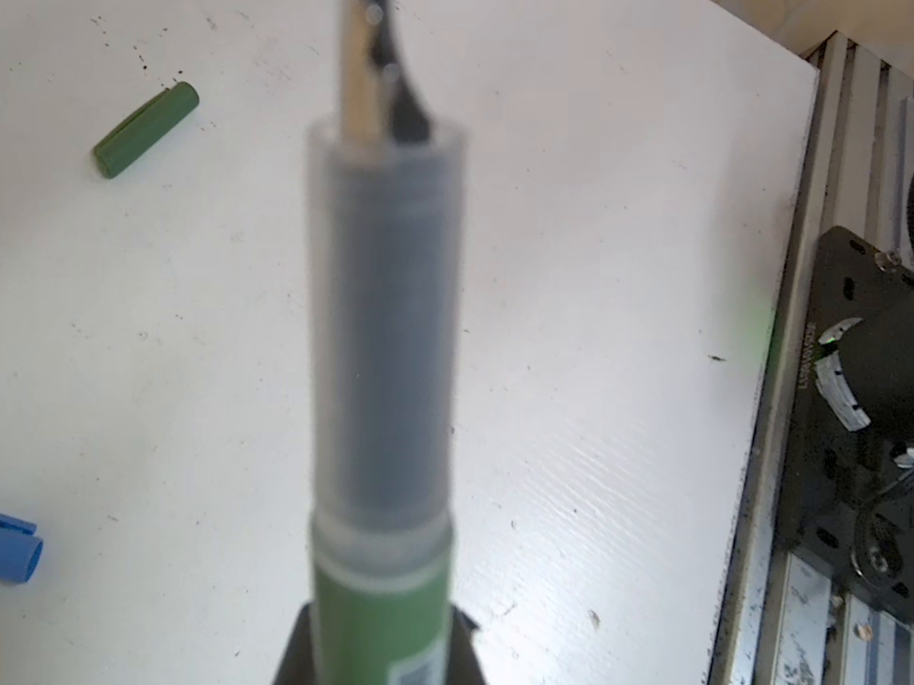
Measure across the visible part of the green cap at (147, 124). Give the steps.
Physical size ≈ 5.6 cm
Endpoints: (98, 167), (192, 86)
Apparent size = √((192 − 98)² + (167 − 86)²) = 124 px
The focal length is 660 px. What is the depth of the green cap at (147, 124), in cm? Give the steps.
Depth = focal length × physical size / apparent size = 660 × 5.6 / 124 = 29.8 cm
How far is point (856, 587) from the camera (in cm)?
28.5
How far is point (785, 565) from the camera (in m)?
0.290
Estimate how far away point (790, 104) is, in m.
0.454
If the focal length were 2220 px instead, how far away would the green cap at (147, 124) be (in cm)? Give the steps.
Depth = focal length × physical size / apparent size = 2220 × 5.6 / 124 = 100.3 cm
